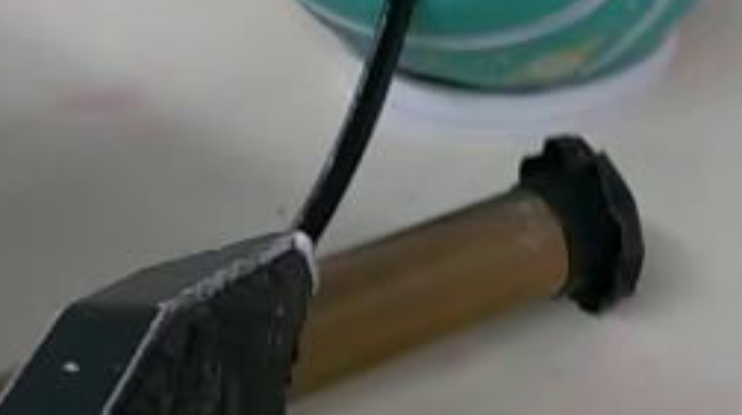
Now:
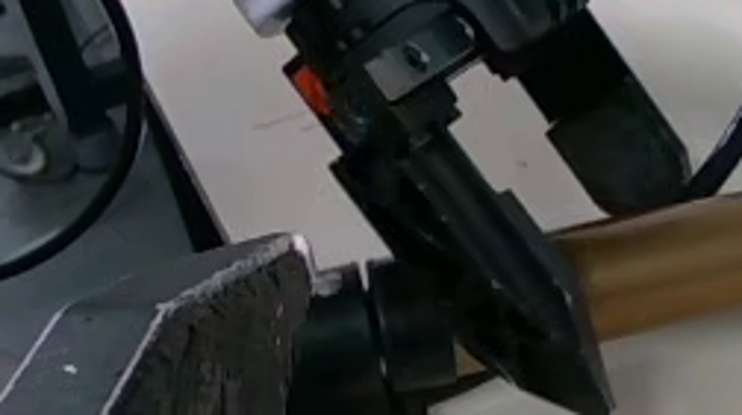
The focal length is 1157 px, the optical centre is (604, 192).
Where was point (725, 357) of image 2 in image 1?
out of view
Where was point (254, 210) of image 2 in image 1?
out of view
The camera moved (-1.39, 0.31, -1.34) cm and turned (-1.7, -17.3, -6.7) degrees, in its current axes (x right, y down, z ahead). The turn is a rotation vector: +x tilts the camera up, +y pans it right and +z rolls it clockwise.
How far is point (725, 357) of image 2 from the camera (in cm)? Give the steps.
Same point in image 1: out of view, so can't triangulate
Depth ≈ 28.7 cm
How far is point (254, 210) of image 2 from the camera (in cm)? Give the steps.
Same point in image 1: out of view, so can't triangulate
Depth ≈ 35.1 cm
